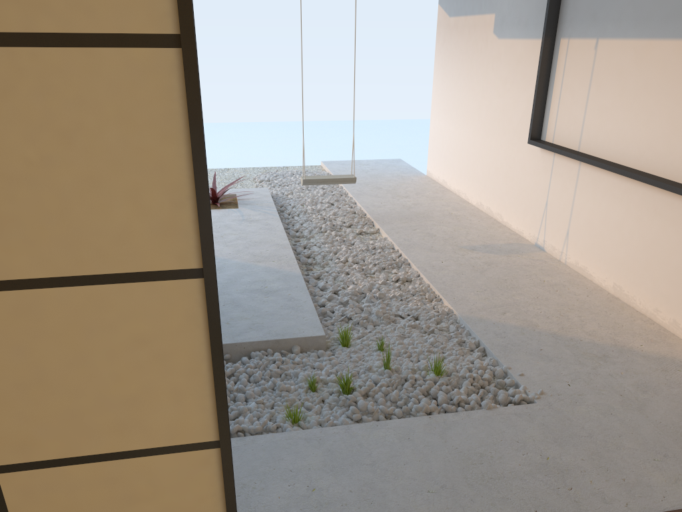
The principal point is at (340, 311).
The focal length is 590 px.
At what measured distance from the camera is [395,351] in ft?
9.98

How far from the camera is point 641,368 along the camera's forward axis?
9.51ft

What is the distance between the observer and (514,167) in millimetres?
4850

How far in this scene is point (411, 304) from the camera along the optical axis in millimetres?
3599

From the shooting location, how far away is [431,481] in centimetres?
215

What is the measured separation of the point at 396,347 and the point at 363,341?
0.61 ft

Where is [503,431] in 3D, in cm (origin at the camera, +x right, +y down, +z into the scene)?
(67, 49, 242)

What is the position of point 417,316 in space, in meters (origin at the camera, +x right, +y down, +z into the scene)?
(0.46, 0.03, 3.48)

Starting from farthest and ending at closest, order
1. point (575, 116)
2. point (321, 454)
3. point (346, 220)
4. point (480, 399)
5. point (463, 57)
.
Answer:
point (463, 57) > point (346, 220) > point (575, 116) > point (480, 399) > point (321, 454)

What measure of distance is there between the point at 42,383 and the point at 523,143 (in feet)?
15.0

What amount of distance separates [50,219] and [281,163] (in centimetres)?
1074

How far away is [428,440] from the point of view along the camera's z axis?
7.76ft

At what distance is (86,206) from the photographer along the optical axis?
666mm

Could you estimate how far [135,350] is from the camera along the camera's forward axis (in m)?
0.75

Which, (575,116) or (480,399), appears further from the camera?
(575,116)

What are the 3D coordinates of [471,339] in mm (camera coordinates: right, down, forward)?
(716, 153, 3215)

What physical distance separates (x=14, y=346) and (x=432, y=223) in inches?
184

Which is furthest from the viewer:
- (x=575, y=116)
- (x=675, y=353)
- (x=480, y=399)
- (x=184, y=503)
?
(x=575, y=116)

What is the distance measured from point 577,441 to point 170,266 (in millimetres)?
2100

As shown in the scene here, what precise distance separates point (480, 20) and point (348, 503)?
474 cm

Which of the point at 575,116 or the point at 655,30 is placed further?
the point at 575,116

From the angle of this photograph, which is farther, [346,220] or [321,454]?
[346,220]

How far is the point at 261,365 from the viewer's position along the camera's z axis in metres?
2.89
